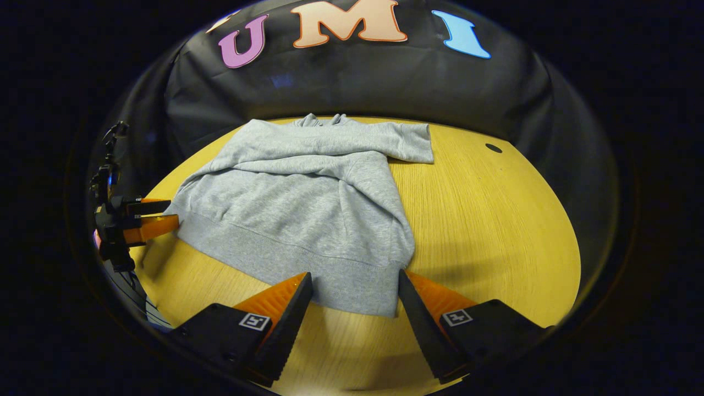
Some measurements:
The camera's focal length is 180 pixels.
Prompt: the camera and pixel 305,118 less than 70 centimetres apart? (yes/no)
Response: Yes.

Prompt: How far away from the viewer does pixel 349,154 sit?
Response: Approximately 26.7 centimetres.

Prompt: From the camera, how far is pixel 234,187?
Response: Approximately 24.6 centimetres.

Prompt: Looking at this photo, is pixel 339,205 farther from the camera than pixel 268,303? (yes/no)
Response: Yes.

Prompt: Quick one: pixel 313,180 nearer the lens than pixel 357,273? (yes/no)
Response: No.

